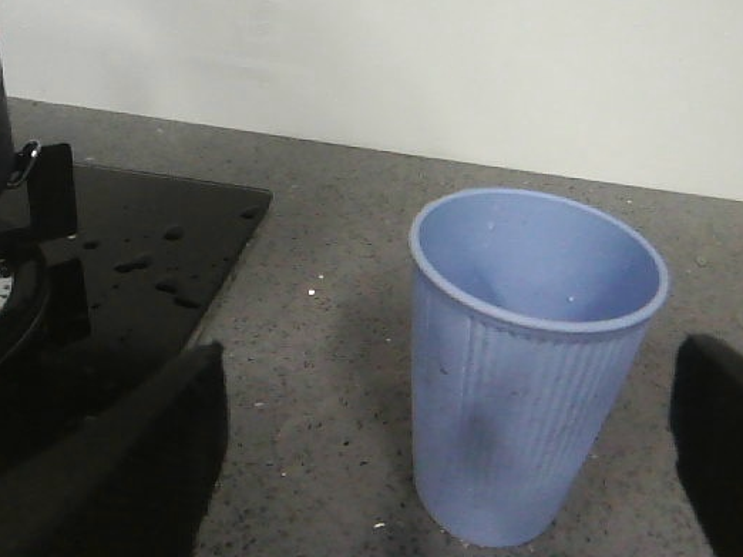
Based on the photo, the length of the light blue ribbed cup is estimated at 11.9 cm.
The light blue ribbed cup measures 6.8 cm across.
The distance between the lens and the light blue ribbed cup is 26.6 cm.
